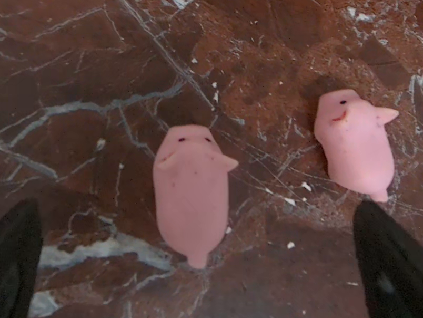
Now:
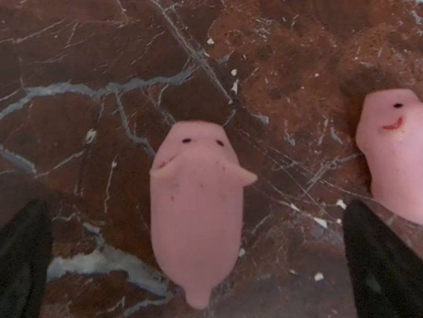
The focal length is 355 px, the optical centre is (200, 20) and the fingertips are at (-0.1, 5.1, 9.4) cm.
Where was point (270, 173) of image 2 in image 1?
[247, 165]
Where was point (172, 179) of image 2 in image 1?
[172, 169]
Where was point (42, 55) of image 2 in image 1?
[57, 80]
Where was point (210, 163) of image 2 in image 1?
[201, 155]
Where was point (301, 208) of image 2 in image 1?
[274, 191]
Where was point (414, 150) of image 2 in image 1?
[356, 135]
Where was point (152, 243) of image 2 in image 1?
[158, 223]
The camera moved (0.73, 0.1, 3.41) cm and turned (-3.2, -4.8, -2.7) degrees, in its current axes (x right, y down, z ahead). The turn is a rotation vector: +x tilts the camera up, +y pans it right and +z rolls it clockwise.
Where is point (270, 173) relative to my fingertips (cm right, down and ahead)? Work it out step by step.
Match in image 1: (247, 165)
Lens distortion: small, but non-square pixels can throw off triangulation
Depth by eye: about 14.1 cm
Right of the camera: about 2.8 cm
Down from the camera: about 5.7 cm
Offset = (right, down, depth) - fingertips = (2.8, 5.7, 14.1) - (-0.1, 5.1, 9.4) = (2.9, 0.6, 4.7) cm
Between the fingers? no
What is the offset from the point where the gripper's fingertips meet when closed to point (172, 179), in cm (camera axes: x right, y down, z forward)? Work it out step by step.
Match in image 1: (172, 169)
Lens distortion: small
Corrected for the turn = (172, 169) rotated by (3.2, 4.8, 2.7) degrees = (196, 145)
Shift in y = 145 - 179 = -34 px
Pixels from centre = 145 - 20 = 125 px
Depth = (focal length * move down - pixels from centre * move ahead) / shift = (355 * 0.1 - 125 * 3.41) / (-34) = (35.5 - 426.25) / (-34) = -390.75 / (-34) = 11.5 cm
Right of the camera: about -0.9 cm
Down from the camera: about 4.8 cm
Offset = (right, down, depth) - fingertips = (-0.9, 4.8, 11.5) - (-0.1, 5.1, 9.4) = (-0.8, -0.3, 2.1) cm
Between the fingers? no
